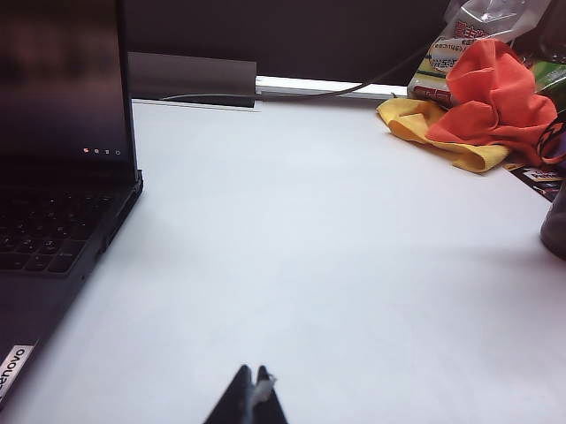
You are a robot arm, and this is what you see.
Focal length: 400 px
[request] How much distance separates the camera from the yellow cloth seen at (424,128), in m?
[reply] Approx. 0.62 m
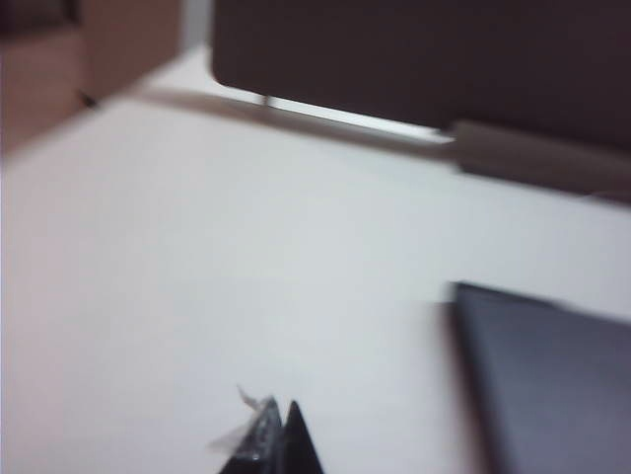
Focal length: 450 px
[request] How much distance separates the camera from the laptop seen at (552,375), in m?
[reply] Approx. 0.31 m
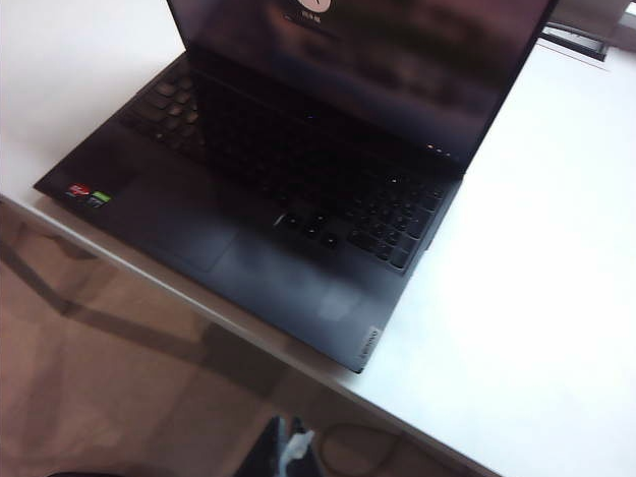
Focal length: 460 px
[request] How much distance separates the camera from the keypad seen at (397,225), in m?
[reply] Approx. 0.45 m
